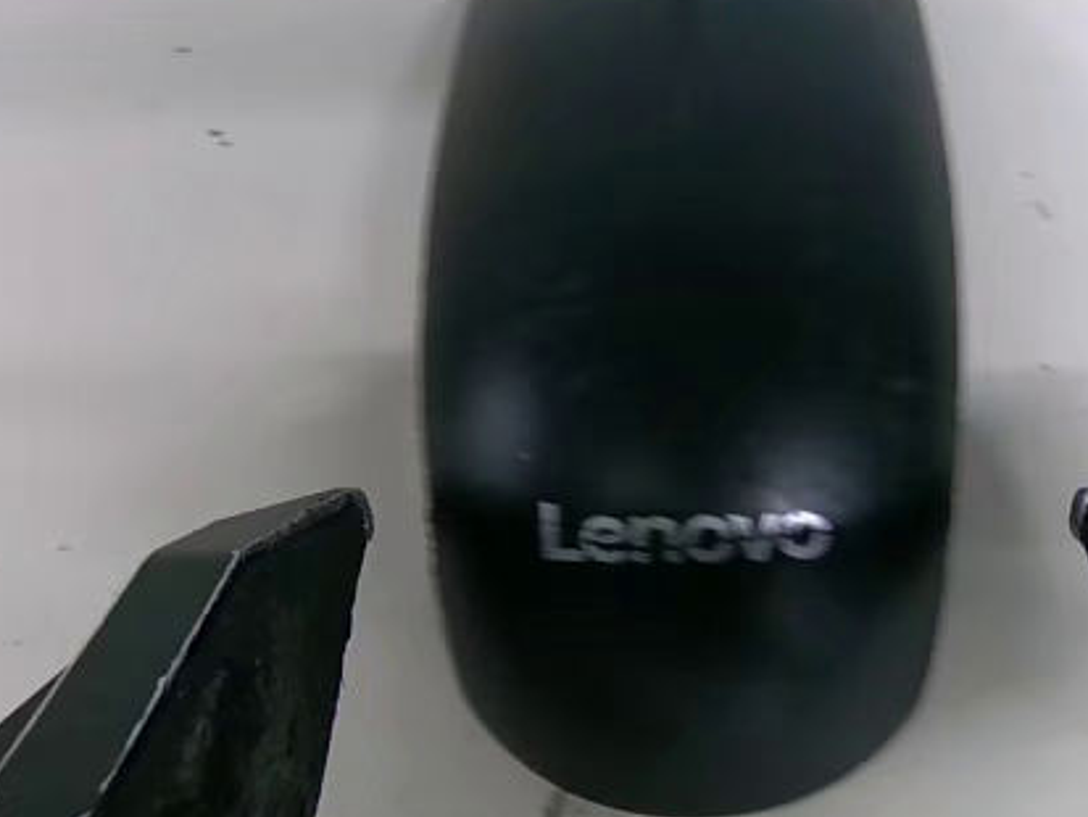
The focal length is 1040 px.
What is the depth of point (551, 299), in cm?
10.1
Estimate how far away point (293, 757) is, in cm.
7.9
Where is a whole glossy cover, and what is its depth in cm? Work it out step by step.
Position in the image: (691, 349)
Opposite edges: (422, 347), (957, 347)
Apparent span = 957 - 422 = 535 px
Real span: about 5.3 cm
Depth = focal length * real span / apparent span = 1040 * 5.3 / 535 = 10.3 cm
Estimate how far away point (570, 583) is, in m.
0.094
